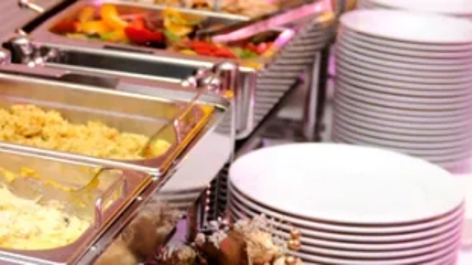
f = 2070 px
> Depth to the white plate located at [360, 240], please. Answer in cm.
Approx. 197.7 centimetres.
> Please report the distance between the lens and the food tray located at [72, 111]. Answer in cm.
Approx. 221.6 centimetres.
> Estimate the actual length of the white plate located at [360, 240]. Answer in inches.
Approx. 8.7 inches.
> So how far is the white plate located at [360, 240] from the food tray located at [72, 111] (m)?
Approx. 0.377 metres.
